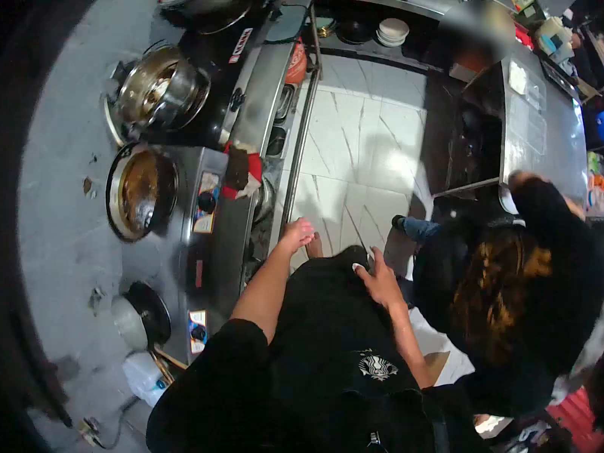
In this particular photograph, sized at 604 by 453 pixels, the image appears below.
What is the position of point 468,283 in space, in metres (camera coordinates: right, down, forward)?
(0.351, 0.125, 0.391)

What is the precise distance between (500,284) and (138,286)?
98.6 cm

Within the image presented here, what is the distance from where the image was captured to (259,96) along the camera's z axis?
64.6cm

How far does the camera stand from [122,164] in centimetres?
54.2

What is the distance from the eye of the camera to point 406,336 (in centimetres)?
40.3

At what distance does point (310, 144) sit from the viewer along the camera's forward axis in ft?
4.698

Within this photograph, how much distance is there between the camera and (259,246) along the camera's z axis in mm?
1344

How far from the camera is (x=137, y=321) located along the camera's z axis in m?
0.574

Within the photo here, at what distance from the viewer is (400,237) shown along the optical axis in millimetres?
1317

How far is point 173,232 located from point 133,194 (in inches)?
7.69

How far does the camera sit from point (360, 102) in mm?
1353

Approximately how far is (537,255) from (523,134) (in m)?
0.609

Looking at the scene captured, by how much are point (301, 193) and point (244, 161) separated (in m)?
0.804

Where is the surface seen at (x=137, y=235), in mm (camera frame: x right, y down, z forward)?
(-521, 33, 597)

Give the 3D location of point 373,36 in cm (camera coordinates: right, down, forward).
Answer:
(39.7, -115.4, 101.1)

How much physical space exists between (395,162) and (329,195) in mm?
473

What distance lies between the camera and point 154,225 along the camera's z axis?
59.5cm

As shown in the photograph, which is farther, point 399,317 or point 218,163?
point 218,163

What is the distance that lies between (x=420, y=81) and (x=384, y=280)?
151.0 centimetres

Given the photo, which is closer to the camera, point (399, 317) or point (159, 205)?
point (399, 317)
